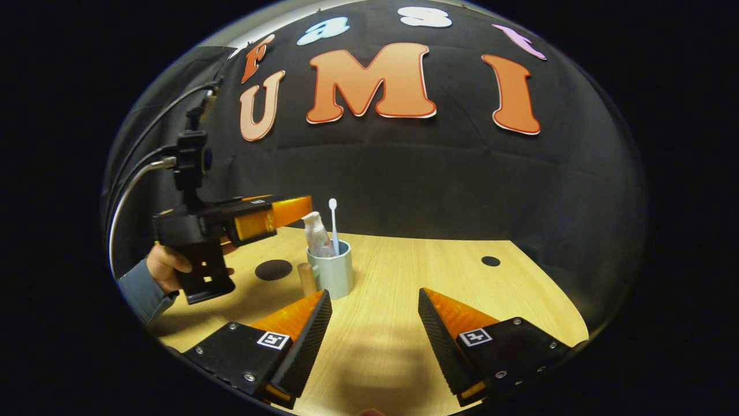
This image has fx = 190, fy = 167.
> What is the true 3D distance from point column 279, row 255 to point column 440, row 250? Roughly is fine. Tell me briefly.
Around 16 in.
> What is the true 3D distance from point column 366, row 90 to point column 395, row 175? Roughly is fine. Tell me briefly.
Around 11 in.
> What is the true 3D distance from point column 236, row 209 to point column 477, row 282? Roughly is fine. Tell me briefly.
Around 16 in.
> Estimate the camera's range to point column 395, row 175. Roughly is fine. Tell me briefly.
The depth is 19 in.
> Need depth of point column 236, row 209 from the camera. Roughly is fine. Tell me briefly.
Close to 6 in.
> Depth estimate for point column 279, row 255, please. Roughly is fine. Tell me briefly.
Roughly 16 in.
